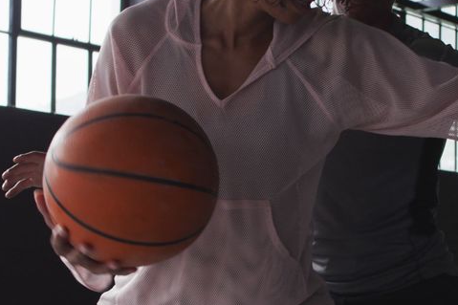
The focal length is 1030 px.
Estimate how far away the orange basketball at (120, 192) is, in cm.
155.8
